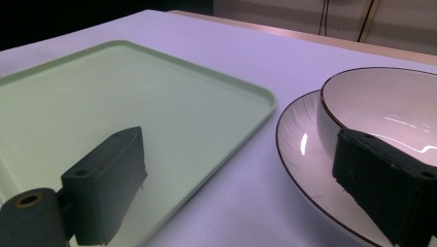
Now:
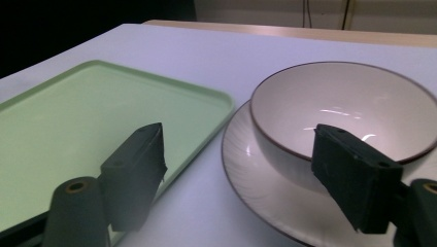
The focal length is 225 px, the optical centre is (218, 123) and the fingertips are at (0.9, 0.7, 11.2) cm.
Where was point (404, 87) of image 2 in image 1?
out of view
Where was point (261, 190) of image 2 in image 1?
[315, 190]
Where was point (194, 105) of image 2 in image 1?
[231, 98]
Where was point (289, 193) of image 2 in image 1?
[343, 197]
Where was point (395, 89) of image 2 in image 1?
out of view
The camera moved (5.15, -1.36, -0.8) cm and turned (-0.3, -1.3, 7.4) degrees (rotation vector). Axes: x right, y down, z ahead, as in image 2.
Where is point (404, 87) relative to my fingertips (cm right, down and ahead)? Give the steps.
Same point in image 1: out of view, so can't triangulate
Depth by eye ≈ 15.6 cm
Right of the camera ≈ 13.1 cm
Down from the camera ≈ -2.5 cm
From the fingertips = (right, down, depth) − fingertips = (13.1, -2.5, 15.6) − (0.9, 0.7, 11.2) = (12.2, -3.2, 4.4) cm
Would the fingertips close on that exact spot? no
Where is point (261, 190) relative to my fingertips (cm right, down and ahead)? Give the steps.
Same point in image 1: (315, 190)
Lens distortion: small
Corrected for the turn = (315, 190) rotated by (0.3, 1.3, -7.4) degrees = (329, 176)
Parallax in x = 329 − 261 = 68 px
Pixels from centre = 329 − 218 = 111 px
Depth = (focal length × move right − pixels from centre × move ahead) / parallax = (225 × 5.15 − 111 × (-0.8)) / 68 = (1158.75 − (-88.8)) / 68 = 1247.55 / 68 = 18.3 cm
Right of the camera = (x − centre x) × depth / focal length = (261 − 218) × 18.3 / 225 = 3.5 cm
Down from the camera = (y − centre y) × depth / focal length = (190 − 123) × 18.3 / 225 = 5.4 cm
From the fingertips = (right, down, depth) − fingertips = (3.5, 5.4, 18.3) − (0.9, 0.7, 11.2) = (2.6, 4.7, 7.1) cm
Would the fingertips close on that exact spot? no
